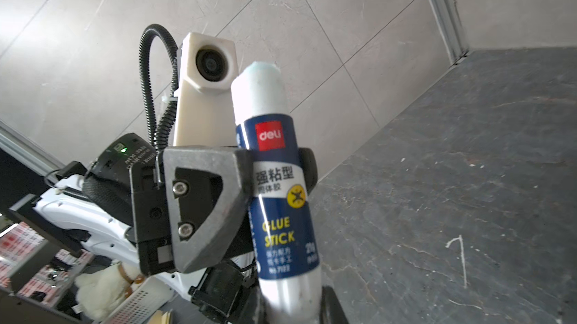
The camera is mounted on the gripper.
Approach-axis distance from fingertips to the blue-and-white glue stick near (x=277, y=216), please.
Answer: 0.5 cm
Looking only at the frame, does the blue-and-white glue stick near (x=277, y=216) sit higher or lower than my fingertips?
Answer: Higher
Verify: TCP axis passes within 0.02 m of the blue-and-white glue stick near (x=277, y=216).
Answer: No
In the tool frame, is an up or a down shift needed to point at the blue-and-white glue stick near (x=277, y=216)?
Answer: Up
